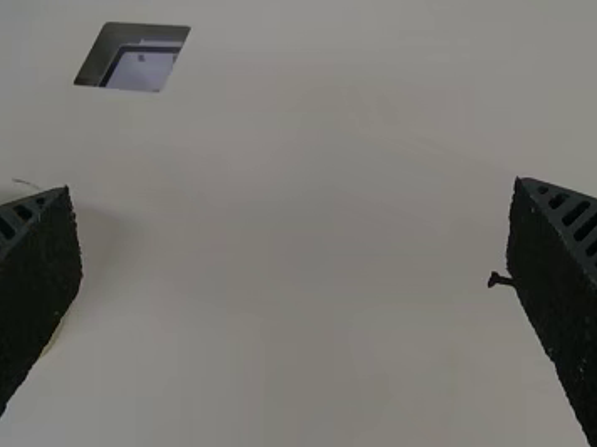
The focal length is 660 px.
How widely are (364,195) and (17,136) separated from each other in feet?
0.701

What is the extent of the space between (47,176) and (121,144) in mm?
45

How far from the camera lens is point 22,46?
1.418ft

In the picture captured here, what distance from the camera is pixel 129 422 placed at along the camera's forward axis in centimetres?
29.4

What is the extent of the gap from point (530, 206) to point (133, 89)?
320mm

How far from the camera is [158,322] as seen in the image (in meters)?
0.314

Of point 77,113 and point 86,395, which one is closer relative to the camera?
point 86,395

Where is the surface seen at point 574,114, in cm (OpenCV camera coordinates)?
(13.5, -5.3, 31.2)

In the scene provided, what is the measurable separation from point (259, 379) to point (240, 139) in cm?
13.0

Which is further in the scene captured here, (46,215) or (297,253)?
(297,253)

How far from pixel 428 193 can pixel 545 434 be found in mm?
119

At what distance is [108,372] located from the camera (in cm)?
30.8

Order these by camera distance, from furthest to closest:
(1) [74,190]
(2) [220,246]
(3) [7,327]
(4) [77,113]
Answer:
(4) [77,113] → (1) [74,190] → (2) [220,246] → (3) [7,327]

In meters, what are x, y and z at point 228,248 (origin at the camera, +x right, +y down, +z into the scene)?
(-0.033, 0.012, 0.323)

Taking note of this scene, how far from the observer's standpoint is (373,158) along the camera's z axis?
328mm

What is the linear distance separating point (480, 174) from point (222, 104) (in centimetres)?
14.8

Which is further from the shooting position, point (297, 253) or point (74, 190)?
point (74, 190)

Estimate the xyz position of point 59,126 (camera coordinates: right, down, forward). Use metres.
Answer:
(-0.139, -0.057, 0.389)

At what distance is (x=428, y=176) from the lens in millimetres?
316

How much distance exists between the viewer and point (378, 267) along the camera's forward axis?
0.982 feet

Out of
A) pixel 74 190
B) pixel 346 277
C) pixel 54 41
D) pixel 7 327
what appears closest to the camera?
pixel 7 327

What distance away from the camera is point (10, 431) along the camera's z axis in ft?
1.003

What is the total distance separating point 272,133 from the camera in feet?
1.149
